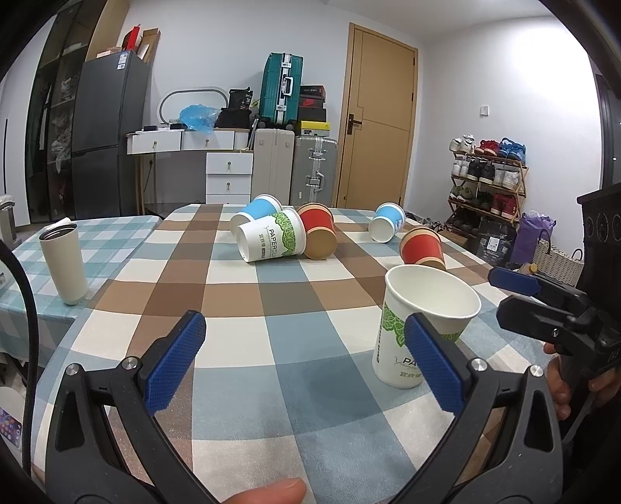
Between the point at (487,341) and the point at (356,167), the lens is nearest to the point at (487,341).
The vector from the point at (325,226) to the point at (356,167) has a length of 2.75 m.
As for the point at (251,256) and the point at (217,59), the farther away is the point at (217,59).
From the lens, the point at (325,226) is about 0.40 m away.
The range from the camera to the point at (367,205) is 3.13 m.
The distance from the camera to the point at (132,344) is 0.18 m.
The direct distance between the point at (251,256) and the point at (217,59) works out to 2.55 m.
